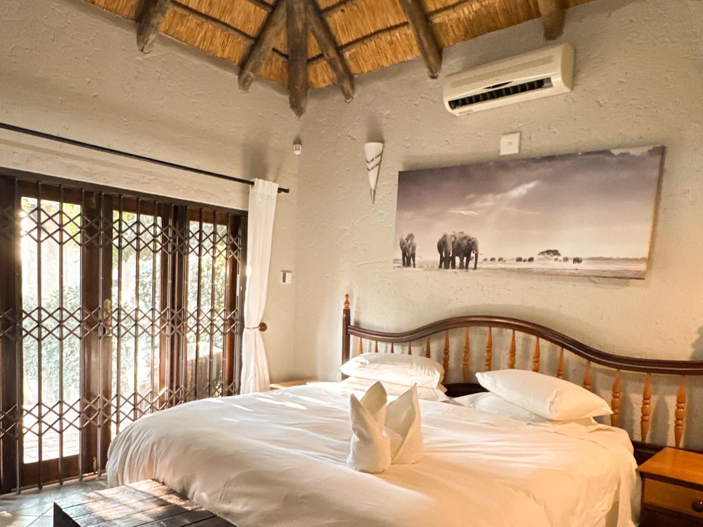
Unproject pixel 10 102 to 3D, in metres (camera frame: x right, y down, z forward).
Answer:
(-1.89, -0.90, 2.69)

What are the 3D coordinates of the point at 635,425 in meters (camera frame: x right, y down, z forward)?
(1.46, 0.83, 2.48)

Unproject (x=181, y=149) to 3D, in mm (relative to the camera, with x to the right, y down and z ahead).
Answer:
(-1214, -818, 3461)

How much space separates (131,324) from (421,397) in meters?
1.95

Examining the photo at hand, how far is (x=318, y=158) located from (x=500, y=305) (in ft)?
6.56

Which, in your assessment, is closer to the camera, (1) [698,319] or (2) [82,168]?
(1) [698,319]

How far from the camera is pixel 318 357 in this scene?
4086 mm

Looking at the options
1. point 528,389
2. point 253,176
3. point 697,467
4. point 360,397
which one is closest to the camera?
point 697,467

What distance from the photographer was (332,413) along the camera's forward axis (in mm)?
2482

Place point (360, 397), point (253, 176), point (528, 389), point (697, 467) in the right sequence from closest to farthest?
point (697, 467) < point (528, 389) < point (360, 397) < point (253, 176)

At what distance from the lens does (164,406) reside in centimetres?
342

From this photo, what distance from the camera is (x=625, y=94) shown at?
8.54 feet

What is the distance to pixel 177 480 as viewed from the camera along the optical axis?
1880 millimetres

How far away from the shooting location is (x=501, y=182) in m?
2.97

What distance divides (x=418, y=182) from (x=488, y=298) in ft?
3.03

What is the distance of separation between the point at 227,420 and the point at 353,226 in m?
2.00

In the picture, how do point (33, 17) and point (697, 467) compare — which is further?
point (33, 17)

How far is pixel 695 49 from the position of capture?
240cm

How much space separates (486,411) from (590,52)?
6.81ft

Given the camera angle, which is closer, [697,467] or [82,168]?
[697,467]

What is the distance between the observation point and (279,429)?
2.17 metres

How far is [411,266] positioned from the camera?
11.2ft

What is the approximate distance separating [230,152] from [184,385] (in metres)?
1.79
